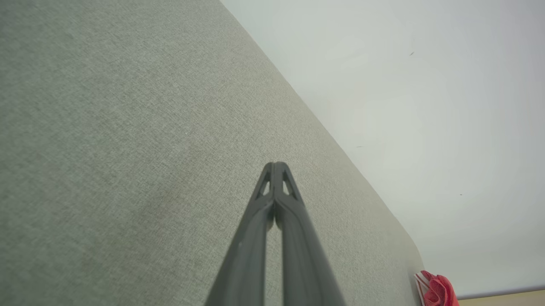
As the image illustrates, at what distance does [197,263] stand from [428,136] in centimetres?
70.4

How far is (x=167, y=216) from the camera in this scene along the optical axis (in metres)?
0.14

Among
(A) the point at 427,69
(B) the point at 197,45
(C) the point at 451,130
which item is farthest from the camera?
(C) the point at 451,130

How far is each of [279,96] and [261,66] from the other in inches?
2.35

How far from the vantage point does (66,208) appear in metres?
0.11

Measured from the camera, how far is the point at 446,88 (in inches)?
20.25

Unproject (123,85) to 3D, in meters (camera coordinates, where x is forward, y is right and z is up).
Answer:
(0.154, -0.112, 0.047)

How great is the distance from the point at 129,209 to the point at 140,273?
39mm

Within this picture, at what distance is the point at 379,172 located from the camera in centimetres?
71.8

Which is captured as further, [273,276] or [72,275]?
[273,276]

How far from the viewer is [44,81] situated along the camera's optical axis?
0.398 feet

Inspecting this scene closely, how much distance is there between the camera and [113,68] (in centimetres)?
15.5

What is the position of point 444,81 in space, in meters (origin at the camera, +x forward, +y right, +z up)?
(0.506, 0.438, 0.164)

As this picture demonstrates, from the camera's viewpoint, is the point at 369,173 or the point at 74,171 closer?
the point at 74,171

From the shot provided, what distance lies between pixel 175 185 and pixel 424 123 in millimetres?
676

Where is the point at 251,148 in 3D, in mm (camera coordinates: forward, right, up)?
(221, -20, -2)

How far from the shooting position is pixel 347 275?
0.25 meters

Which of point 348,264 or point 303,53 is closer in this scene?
point 348,264

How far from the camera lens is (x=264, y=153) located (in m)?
0.23

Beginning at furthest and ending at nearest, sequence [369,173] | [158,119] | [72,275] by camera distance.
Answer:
[369,173]
[158,119]
[72,275]

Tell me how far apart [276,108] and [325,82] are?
1.090ft

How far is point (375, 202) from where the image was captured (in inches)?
18.60

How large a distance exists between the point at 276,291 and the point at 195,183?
0.380 ft
